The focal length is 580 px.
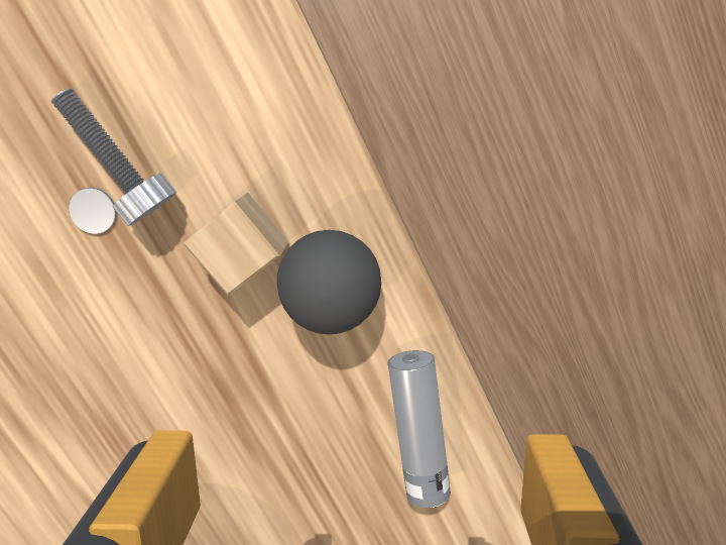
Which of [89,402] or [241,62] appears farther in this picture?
[89,402]

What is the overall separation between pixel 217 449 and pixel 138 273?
0.094 m

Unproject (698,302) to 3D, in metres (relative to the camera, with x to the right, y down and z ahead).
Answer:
(0.538, 0.048, 0.936)

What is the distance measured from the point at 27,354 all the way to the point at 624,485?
3.392ft

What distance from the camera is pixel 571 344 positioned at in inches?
37.71

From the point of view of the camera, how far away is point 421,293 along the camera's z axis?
26.2 cm

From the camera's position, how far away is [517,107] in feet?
2.815

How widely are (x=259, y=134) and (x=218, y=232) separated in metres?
0.047

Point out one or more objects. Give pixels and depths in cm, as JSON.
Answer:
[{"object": "ball", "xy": [329, 282], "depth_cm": 21.7}, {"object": "battery", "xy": [419, 427], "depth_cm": 25.7}, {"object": "bolt", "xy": [114, 161], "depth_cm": 23.2}, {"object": "cube", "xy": [237, 243], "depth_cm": 22.9}, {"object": "coin", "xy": [92, 210], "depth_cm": 25.2}]

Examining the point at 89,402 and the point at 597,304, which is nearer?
the point at 89,402

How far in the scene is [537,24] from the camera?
2.714ft

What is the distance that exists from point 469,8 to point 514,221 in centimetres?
31.6

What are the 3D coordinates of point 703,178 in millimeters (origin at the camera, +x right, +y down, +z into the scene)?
(515, -143, 883)

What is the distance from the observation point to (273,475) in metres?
0.289

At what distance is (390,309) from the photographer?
0.264 m

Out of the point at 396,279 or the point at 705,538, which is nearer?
the point at 396,279

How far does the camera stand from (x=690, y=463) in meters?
1.015

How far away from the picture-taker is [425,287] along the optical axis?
0.261m
